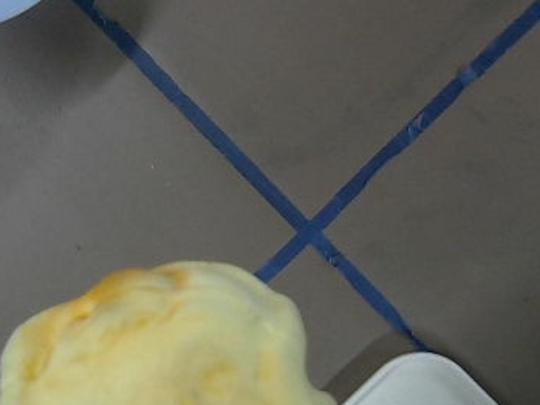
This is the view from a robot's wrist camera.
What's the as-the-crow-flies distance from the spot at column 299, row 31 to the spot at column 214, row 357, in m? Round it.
0.31

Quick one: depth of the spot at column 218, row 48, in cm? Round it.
44

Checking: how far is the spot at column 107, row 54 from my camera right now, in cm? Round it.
44

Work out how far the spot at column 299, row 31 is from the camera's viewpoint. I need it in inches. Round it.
17

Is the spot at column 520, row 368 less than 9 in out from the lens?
No

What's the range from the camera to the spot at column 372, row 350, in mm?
451

